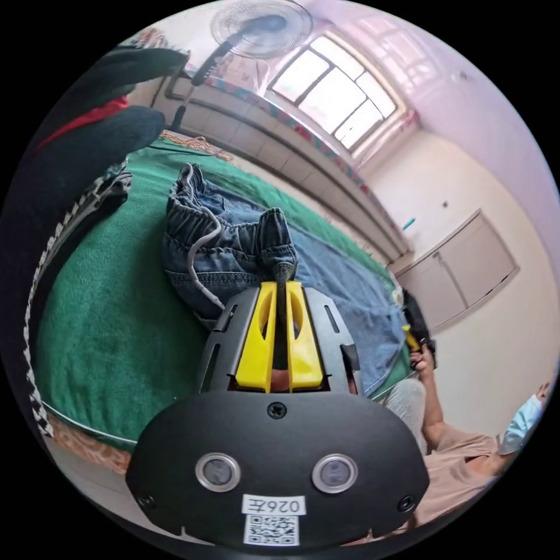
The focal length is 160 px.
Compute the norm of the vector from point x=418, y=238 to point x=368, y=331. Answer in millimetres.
2808 mm.

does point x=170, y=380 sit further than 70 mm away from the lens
Yes.

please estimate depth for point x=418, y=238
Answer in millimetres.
2134 mm.

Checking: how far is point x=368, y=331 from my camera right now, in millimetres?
448 mm.

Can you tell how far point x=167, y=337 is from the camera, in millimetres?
169 mm.

